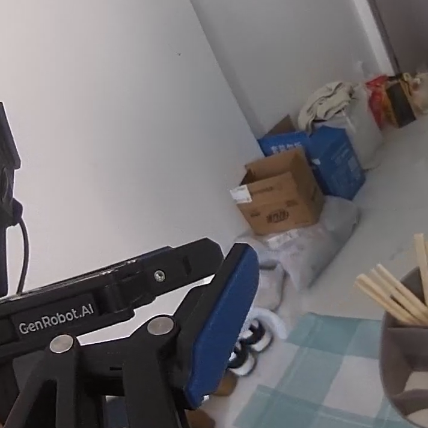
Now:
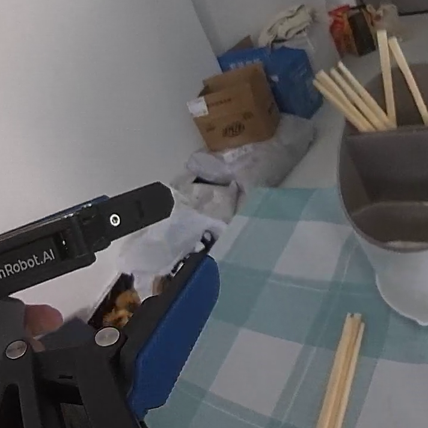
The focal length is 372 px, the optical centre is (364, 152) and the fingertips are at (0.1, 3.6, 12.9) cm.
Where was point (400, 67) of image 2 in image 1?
out of view
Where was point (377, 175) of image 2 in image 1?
[415, 353]
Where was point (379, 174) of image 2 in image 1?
[416, 352]
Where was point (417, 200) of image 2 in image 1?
out of view
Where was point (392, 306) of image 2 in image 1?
out of view
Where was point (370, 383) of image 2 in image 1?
out of view
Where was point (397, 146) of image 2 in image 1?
out of view
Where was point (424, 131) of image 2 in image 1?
out of view
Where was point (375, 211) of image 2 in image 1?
[412, 393]
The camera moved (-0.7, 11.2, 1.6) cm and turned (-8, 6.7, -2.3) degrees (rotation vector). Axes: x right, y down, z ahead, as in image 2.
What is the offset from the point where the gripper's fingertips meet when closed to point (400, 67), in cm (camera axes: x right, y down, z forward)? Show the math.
Match in image 1: out of view, so can't triangulate
Estimated depth ≈ 27.0 cm
Right of the camera ≈ 2.7 cm
Down from the camera ≈ -6.3 cm
From the fingertips = (right, down, depth) - fingertips = (2.7, -6.3, 27.0) - (0.1, 3.6, 12.9) = (2.6, -9.9, 14.1) cm
Between the fingers? no
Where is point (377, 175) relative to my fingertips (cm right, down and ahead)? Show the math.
Match in image 1: (415, 353)
Lens distortion: too large to triangulate
Estimated depth ≈ 28.5 cm
Right of the camera = (x - centre x) · depth / focal length = (377 - 364) · 28.5 / 372 = 1.0 cm
Down from the camera = (y - centre y) · depth / focal length = (175 - 152) · 28.5 / 372 = 1.8 cm
From the fingertips = (right, down, depth) - fingertips = (1.0, 1.8, 28.5) - (0.1, 3.6, 12.9) = (0.9, -1.8, 15.6) cm
Between the fingers? no
